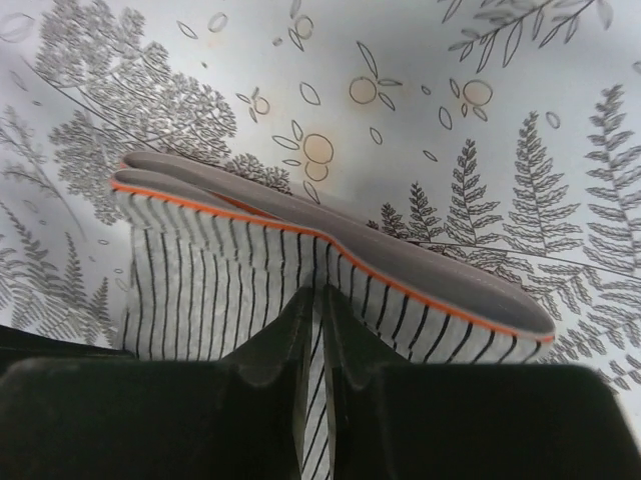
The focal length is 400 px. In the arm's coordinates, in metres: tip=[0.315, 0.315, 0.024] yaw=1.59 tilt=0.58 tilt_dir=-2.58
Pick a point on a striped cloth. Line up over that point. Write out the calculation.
Striped cloth: at (221, 260)
Where the gripper would land: (317, 294)
Offset right in the image ≈ -0.044 m
Offset up in the image ≈ 0.006 m
Image right, in the arm's axes = (cos(yaw), sin(yaw)) = (cos(1.59), sin(1.59)) = (-0.019, 1.000)
Image up, in the arm's axes = (-sin(yaw), cos(yaw)) = (-1.000, -0.019)
Move = offset right × image right + offset up × image up = -0.044 × (-0.019, 1.000) + 0.006 × (-1.000, -0.019) = (-0.005, -0.044) m
Goal = tip + move = (0.315, 0.315) + (-0.005, -0.044) = (0.310, 0.271) m
Length of the move = √((-0.005)² + (-0.044)²) = 0.044 m
Lined up before the move (within 0.02 m)? 0.044 ≥ 0.02, so no
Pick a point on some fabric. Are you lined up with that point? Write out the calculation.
Fabric: at (464, 127)
Where the gripper would land: (317, 294)
Offset right in the image ≈ 0.045 m
Offset up in the image ≈ 0.062 m
Image right, in the arm's axes = (cos(yaw), sin(yaw)) = (cos(1.59), sin(1.59)) = (-0.019, 1.000)
Image up, in the arm's axes = (-sin(yaw), cos(yaw)) = (-1.000, -0.019)
Move = offset right × image right + offset up × image up = 0.045 × (-0.019, 1.000) + 0.062 × (-1.000, -0.019) = (-0.063, 0.044) m
Goal = tip + move = (0.315, 0.315) + (-0.063, 0.044) = (0.252, 0.359) m
Length of the move = √((-0.063)² + 0.044²) = 0.077 m
Lined up (within 0.02 m)? 0.077 ≥ 0.02, so no
